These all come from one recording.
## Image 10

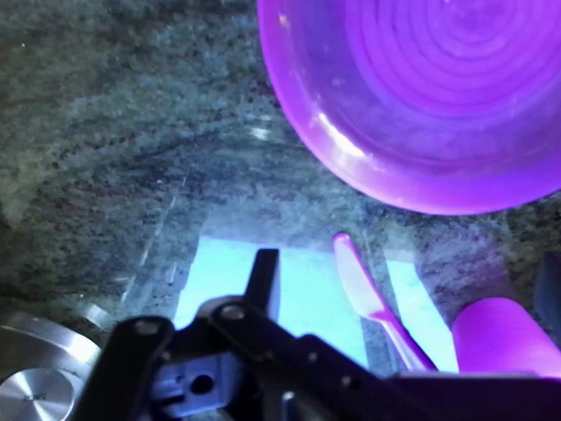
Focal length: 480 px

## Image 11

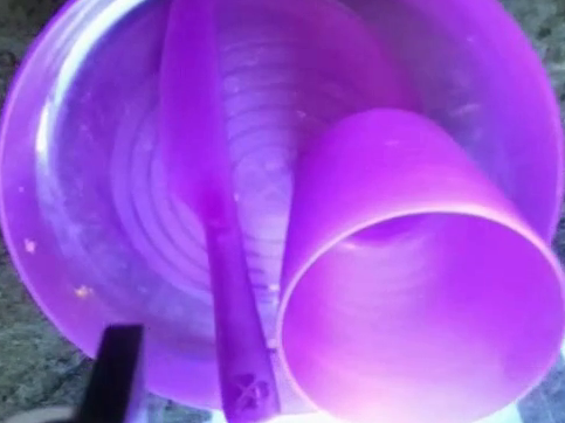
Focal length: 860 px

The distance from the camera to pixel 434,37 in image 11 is 27.4 cm.
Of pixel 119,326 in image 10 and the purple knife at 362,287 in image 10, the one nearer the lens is pixel 119,326 in image 10.
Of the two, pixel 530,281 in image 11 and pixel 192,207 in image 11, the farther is pixel 192,207 in image 11.
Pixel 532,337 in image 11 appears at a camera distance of 23.9 cm.
